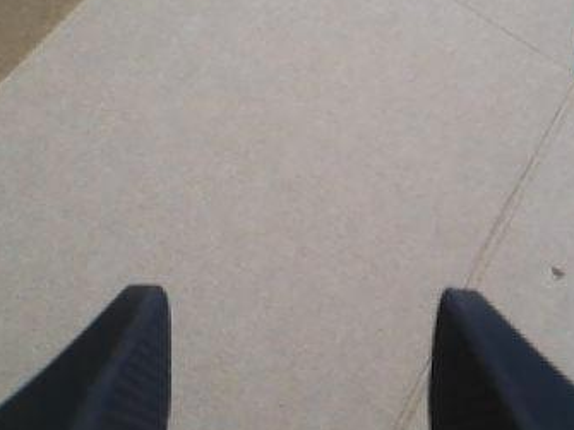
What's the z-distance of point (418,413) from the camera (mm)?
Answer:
292 millimetres
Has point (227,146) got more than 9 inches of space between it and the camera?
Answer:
yes
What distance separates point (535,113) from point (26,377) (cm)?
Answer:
22.0 centimetres
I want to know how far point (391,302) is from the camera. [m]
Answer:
0.309 metres
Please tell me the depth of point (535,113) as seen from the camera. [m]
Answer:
0.349 metres
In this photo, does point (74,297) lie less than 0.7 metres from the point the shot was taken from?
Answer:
yes
